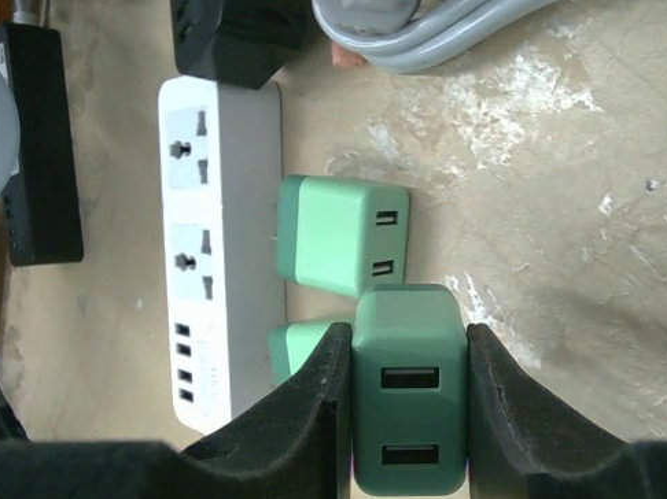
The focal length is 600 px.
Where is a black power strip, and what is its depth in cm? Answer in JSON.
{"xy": [22, 47], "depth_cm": 38.0}
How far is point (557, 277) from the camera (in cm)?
18.7
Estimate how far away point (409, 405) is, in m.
0.12
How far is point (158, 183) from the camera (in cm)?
33.2
